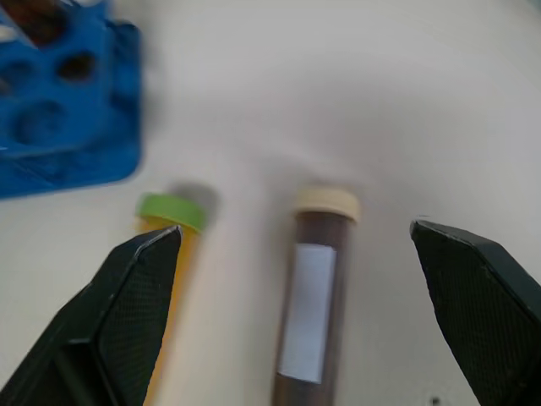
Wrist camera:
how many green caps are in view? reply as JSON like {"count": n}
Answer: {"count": 1}
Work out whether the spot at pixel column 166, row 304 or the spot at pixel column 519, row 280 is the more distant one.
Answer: The spot at pixel column 166, row 304.
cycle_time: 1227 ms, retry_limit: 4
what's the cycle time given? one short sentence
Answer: The cycle time is 1227 ms.
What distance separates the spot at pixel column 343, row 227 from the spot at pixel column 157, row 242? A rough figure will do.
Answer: 4 in.
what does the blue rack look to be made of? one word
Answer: Plastic
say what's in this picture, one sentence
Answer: Two capped tubes, one with a green cap and one with a cream cap and a blank label, lie on a white surface between black gripper fingers, with a blue rack at the top left.
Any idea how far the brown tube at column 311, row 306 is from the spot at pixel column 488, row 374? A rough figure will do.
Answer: 3 in.
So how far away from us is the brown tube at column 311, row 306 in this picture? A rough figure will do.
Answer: 6 in.
